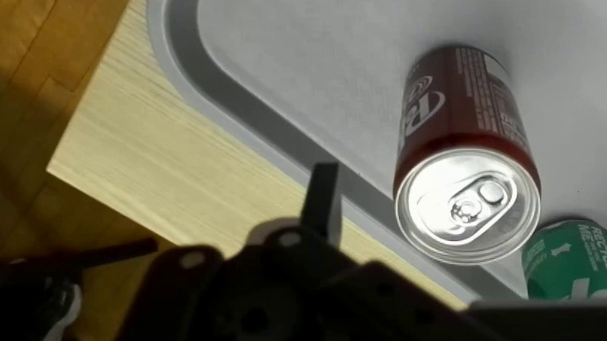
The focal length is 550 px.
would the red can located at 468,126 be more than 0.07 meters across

No.

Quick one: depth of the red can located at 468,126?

0.206 meters.

